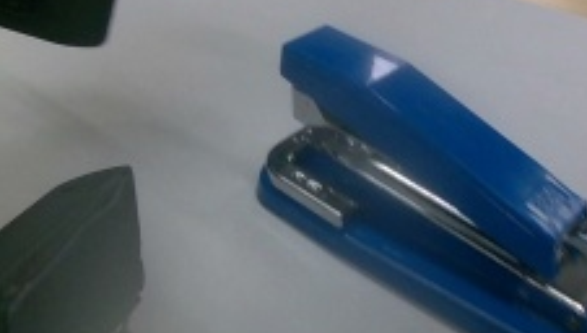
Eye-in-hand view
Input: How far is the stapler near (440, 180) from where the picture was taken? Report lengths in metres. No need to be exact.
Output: 0.16 m
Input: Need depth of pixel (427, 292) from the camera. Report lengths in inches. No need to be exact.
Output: 7 in
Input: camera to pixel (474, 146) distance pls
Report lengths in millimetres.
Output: 161 mm
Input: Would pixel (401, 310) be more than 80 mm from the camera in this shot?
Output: Yes
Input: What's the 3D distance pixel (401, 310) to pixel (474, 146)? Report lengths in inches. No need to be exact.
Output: 2 in
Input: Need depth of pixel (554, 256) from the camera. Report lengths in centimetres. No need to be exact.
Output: 15 cm
